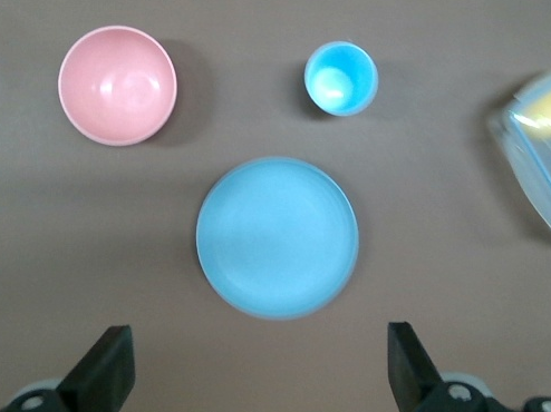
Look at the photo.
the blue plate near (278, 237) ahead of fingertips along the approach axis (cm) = 38
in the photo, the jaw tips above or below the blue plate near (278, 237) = below
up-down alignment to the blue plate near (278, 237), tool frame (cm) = 7 down
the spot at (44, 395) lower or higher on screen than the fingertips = lower
